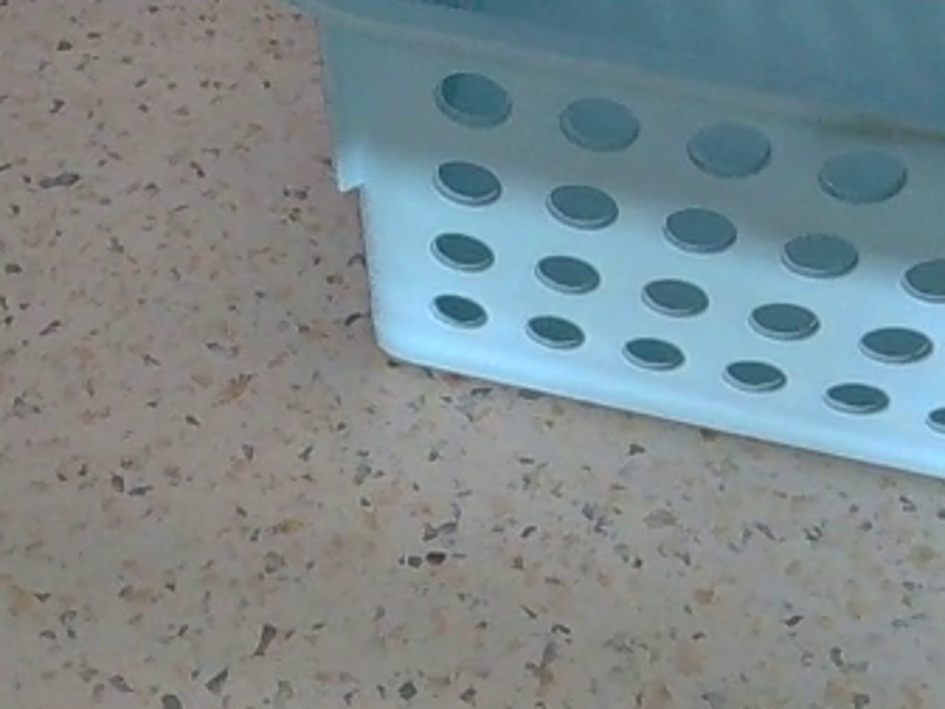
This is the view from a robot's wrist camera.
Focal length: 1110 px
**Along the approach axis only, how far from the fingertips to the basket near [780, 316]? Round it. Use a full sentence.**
The forward offset of the basket near [780, 316] from the gripper's fingertips along the tool axis is 6 centimeters.

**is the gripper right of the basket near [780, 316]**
No.

